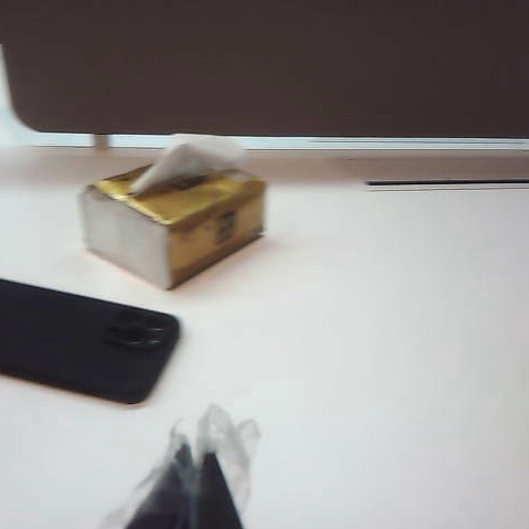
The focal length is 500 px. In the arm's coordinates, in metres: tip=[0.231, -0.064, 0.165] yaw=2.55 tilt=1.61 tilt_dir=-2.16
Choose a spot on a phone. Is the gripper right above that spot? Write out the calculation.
Phone: pixel (69, 341)
Where the gripper would land: below the picture
Error right in the picture: about -0.097 m
Error up in the picture: about 0.195 m
Picture right, in the arm's axes = (cos(yaw), sin(yaw)) = (cos(2.55), sin(2.55)) = (-0.830, 0.558)
Picture up, in the arm's axes = (-sin(yaw), cos(yaw)) = (-0.558, -0.830)
Move = error right * picture right + error up * picture up = -0.097 * (-0.830, 0.558) + 0.195 * (-0.558, -0.830) = (-0.028, -0.216) m
Goal = tip + move = (0.231, -0.064) + (-0.028, -0.216) = (0.203, -0.280) m
Distance to move = sqrt((-0.028)^2 + (-0.216)^2) = 0.218 m
Lined up (within 0.02 m)? 0.218 >= 0.02, so no
